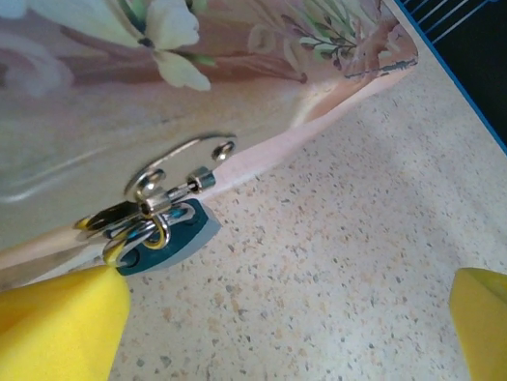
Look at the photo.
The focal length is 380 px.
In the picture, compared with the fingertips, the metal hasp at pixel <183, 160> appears higher.
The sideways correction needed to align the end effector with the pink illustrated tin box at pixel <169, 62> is 2.1cm left.
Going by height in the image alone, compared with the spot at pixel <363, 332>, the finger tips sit higher.
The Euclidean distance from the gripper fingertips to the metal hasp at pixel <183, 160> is 4.4cm.
